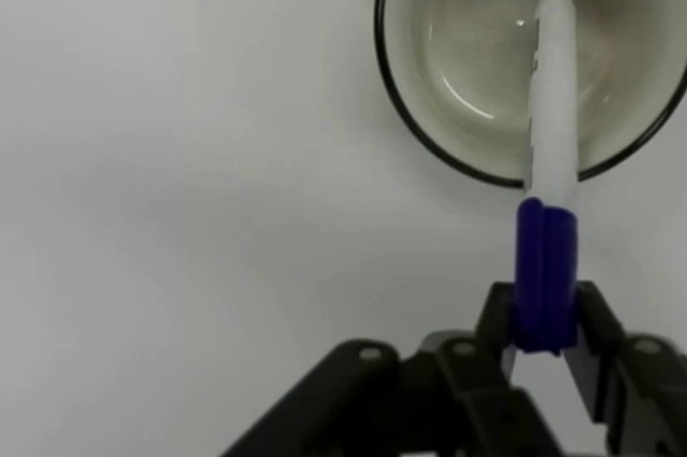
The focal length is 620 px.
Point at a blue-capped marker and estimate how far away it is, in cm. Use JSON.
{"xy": [544, 317], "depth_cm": 15.1}
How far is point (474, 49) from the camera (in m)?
0.264
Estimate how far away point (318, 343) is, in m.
0.314
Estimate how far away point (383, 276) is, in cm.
30.0
